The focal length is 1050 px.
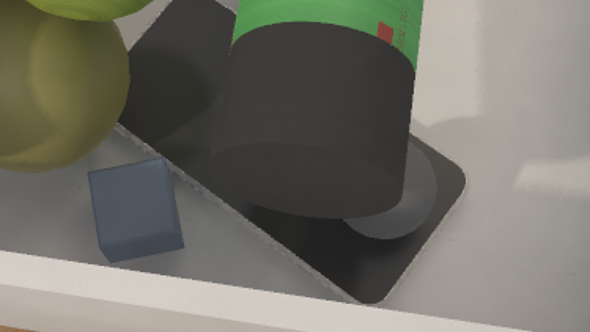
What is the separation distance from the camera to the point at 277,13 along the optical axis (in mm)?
318

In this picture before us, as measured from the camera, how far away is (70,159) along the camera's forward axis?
0.400 m

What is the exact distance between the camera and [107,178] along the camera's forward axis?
0.407 meters

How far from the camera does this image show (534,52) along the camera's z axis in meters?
0.459

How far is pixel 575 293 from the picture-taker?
430mm

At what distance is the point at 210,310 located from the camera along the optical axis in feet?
1.009
